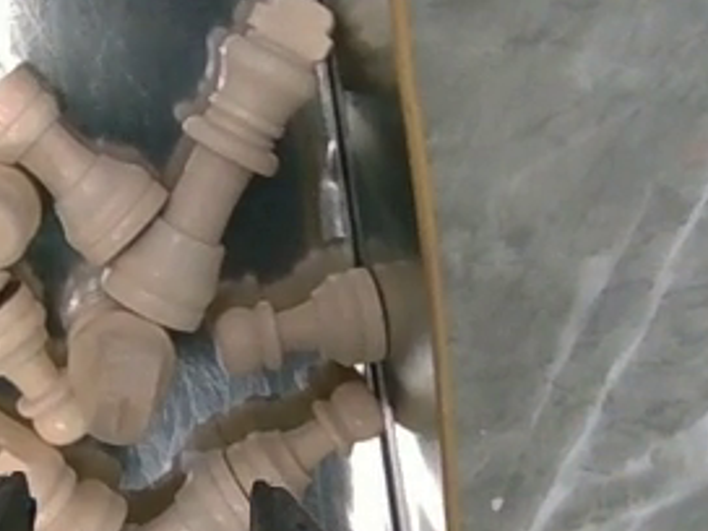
(1) Estimate the distance between the camera and pixel (415,219).
Solution: Roughly 0.154 metres
(2) What's the depth of pixel (428,324) in this frame?
Solution: Roughly 0.162 metres
(3) From where this photo was taken, how far away is pixel (428,469)?
Solution: Roughly 0.182 metres
(4) Find the distance between pixel (688,355) and the camera.
Solution: Roughly 0.224 metres
